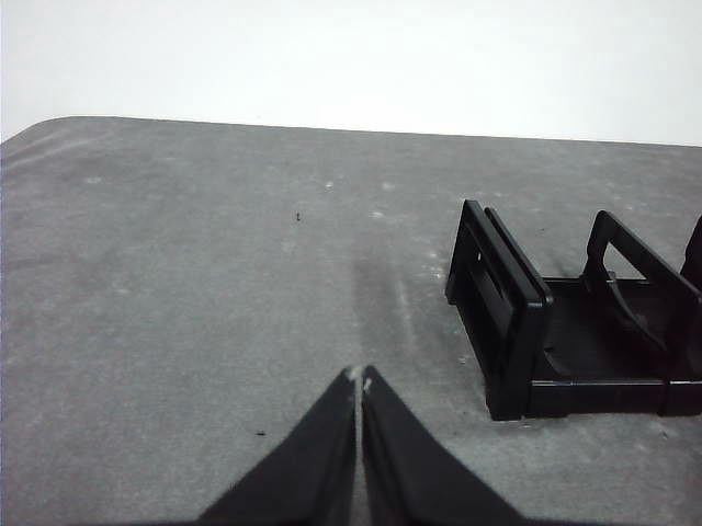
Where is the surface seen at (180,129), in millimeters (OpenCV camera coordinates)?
(-241, -181, 673)

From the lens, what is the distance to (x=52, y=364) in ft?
0.953

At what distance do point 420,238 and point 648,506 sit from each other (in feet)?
0.884

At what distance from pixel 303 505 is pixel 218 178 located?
0.511 metres

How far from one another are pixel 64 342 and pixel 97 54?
19.71 inches

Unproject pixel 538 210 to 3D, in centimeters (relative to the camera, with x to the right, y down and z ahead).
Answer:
(18.7, -5.5, 52.4)

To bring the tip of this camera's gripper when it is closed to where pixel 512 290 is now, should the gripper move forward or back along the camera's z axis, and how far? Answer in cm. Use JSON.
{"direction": "forward", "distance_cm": 13.2}

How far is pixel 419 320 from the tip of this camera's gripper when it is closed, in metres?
0.230

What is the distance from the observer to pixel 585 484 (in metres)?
0.245

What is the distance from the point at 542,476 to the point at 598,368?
9.4 centimetres

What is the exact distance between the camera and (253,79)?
68.1 cm

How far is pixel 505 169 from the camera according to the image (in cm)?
62.2

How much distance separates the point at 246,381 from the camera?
0.946ft

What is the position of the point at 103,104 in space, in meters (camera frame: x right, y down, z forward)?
(-0.351, -0.218, 0.687)

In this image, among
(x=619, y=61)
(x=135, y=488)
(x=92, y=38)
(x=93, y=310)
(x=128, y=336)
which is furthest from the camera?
(x=619, y=61)

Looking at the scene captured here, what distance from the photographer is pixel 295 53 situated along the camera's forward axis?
2.188ft

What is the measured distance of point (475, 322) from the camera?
329 millimetres

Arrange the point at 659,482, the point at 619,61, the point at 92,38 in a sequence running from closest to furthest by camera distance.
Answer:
the point at 659,482
the point at 92,38
the point at 619,61

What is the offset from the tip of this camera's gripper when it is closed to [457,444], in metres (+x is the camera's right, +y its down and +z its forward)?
(0.050, 0.065, 0.137)

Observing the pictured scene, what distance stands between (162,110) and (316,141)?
223 mm

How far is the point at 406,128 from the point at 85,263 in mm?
485

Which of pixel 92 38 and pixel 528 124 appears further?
pixel 528 124

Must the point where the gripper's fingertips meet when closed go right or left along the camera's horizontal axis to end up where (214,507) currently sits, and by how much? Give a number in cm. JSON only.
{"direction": "left", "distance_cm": 2.1}

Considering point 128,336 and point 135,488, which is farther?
point 128,336

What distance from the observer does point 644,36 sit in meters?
0.681

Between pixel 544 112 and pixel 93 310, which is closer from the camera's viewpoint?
pixel 93 310

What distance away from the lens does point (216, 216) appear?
1.518ft
